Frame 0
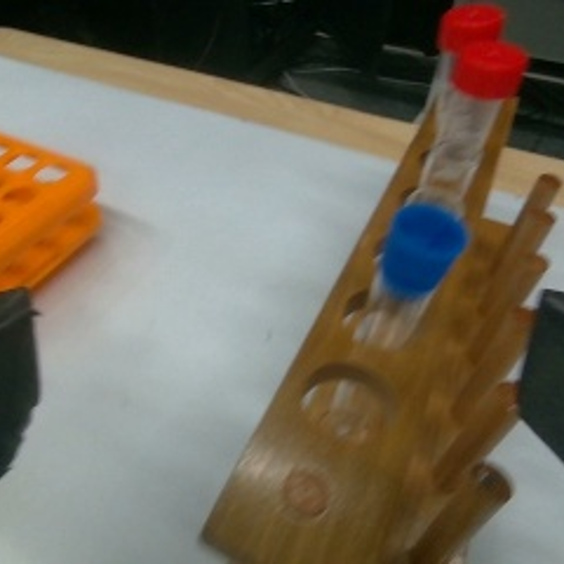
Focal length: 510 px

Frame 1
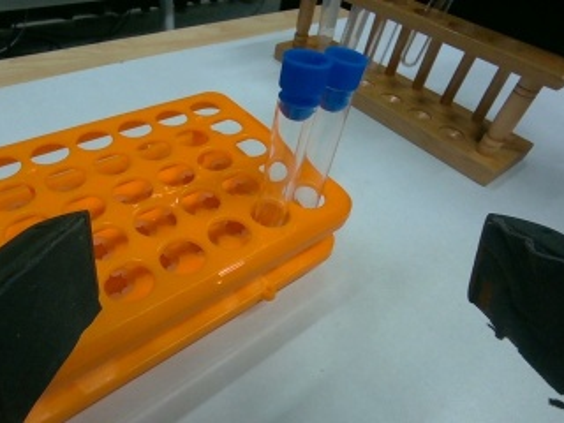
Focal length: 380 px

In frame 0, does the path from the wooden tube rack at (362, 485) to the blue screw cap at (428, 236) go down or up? up
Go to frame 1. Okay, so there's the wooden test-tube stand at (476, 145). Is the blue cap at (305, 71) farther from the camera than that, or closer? closer
